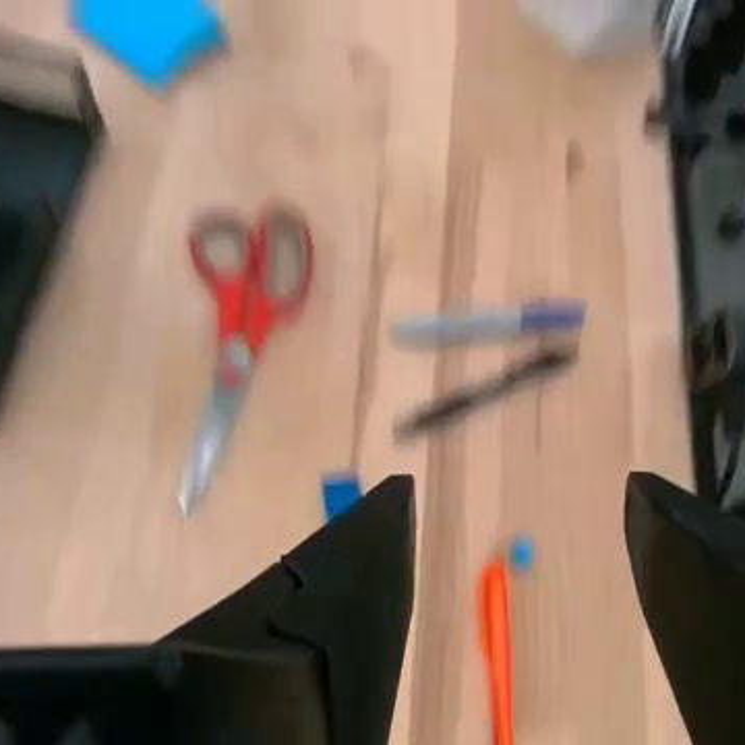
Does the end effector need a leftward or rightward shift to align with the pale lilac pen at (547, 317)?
Right, as far as I can tell.
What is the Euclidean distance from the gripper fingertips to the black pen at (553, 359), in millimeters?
The gap is 347 millimeters.
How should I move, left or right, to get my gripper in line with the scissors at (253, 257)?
My answer: left.
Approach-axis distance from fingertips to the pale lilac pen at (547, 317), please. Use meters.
About 0.345 meters, forward only.
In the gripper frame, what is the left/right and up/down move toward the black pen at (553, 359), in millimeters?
It's 55 millimeters right and 85 millimeters down.
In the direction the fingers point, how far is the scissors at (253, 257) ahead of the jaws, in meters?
I'd say 0.316 meters.
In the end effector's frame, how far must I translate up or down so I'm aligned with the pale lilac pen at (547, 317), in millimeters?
Shift 60 millimeters down.
